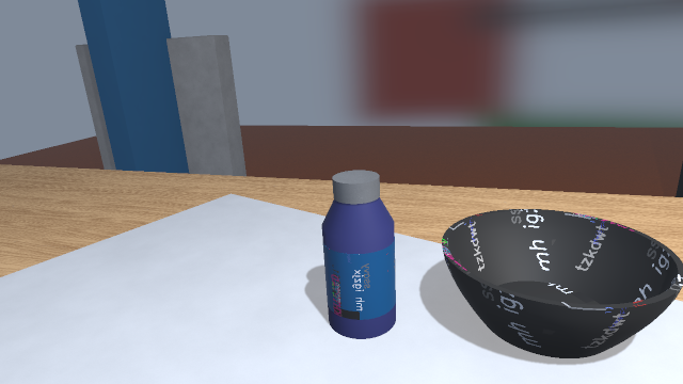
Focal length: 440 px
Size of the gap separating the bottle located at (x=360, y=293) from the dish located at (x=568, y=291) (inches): 1.2
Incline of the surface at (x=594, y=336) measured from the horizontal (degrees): 63
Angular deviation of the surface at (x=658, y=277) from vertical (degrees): 23
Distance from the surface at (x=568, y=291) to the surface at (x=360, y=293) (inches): 6.3
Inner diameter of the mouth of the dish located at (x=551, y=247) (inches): 5.2
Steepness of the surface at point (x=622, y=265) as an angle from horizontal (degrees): 63
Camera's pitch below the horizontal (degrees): 19
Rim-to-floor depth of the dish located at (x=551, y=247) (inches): 1.9
